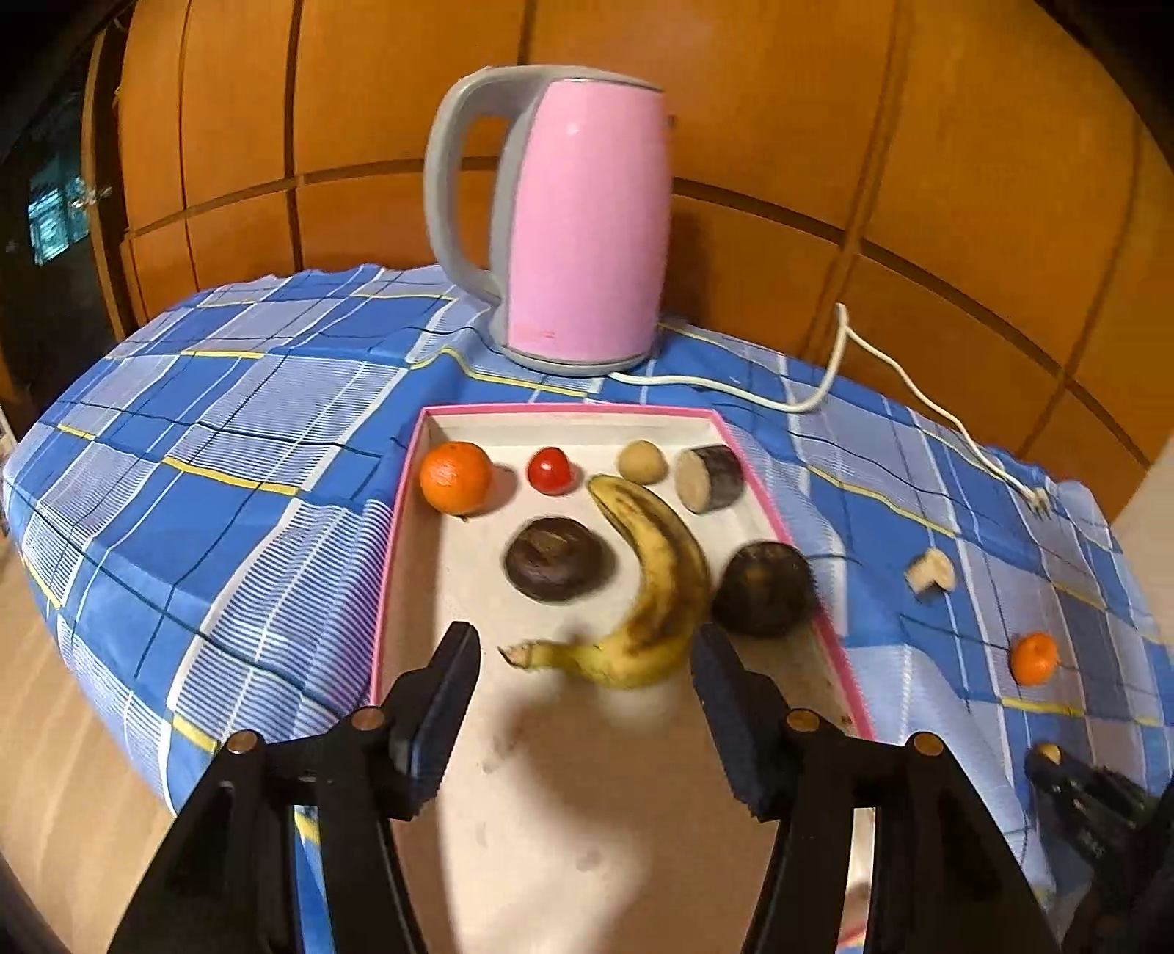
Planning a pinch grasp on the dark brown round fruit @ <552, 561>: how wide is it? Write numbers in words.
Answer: five centimetres
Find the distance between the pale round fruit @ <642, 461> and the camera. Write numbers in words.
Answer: twenty-six centimetres
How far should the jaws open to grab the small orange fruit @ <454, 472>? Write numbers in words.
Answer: four centimetres
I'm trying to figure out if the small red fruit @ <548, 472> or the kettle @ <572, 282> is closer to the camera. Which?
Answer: the small red fruit
